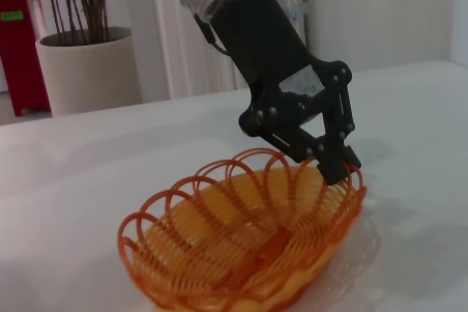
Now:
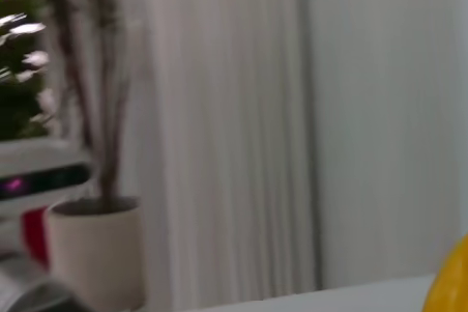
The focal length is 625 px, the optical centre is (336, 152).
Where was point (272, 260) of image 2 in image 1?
hidden
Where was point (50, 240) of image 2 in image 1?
[44, 71]
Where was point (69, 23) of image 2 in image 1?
out of view
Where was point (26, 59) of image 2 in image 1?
out of view
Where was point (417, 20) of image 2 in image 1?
out of view
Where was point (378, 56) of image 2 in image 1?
out of view
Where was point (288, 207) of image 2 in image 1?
hidden
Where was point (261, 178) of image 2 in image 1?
hidden
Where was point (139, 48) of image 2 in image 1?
out of view
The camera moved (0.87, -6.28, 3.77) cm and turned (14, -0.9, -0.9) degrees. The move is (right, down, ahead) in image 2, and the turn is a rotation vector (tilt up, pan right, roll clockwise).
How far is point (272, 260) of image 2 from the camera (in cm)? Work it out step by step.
Match in image 1: hidden, so can't triangulate
Depth ≈ 217.3 cm
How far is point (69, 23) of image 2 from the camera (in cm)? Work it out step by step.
Match in image 1: out of view, so can't triangulate
Depth ≈ 230.5 cm
